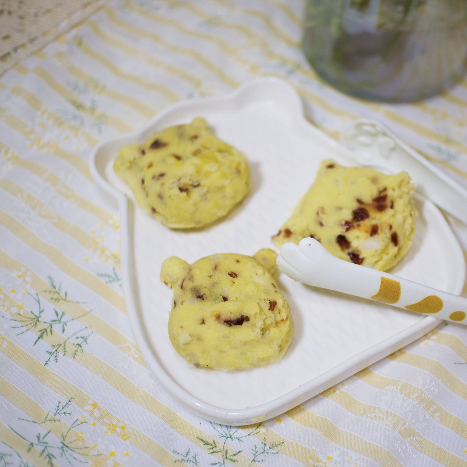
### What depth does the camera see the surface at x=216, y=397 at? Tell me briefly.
Depth: 9.1 in.

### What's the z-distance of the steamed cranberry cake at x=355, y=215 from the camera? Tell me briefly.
Maybe 9.9 in.

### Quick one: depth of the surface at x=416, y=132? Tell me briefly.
Approximately 12.8 in.

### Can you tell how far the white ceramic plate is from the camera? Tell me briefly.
It's 10.7 in away.

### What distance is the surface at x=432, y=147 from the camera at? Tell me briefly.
Somewhere near 12.7 in.

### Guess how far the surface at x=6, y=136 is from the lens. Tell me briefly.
11.5 in.

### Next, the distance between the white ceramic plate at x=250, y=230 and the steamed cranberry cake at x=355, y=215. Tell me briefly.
Roughly 2.0 in in a straight line.

